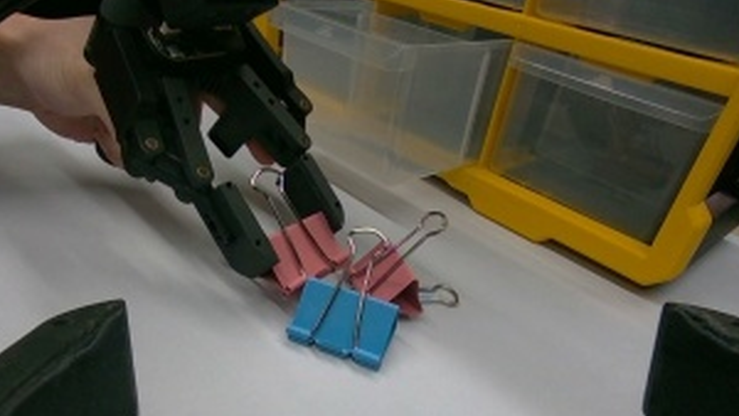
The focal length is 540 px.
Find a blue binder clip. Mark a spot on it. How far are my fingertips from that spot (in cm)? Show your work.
Where the fingertips would meet: at (386, 318), depth ~ 11.2 cm
Blue binder clip: at (343, 323), depth ~ 22.3 cm
Ahead = object depth - fingertip depth = 22.3 - 11.2 = 11.1 cm
Right of the fingertips ~ -0.9 cm
Down from the fingertips ~ 0.9 cm
Straight-line distance = sqrt(ahead**2 + right**2 + down**2) = sqrt(11.1**2 + (-0.9)**2 + 0.9**2) = 11.2 cm
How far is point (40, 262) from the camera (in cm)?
25.0
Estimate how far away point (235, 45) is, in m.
0.245
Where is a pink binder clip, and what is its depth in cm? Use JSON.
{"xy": [306, 247], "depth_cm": 24.5}
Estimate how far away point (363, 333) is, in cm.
22.1
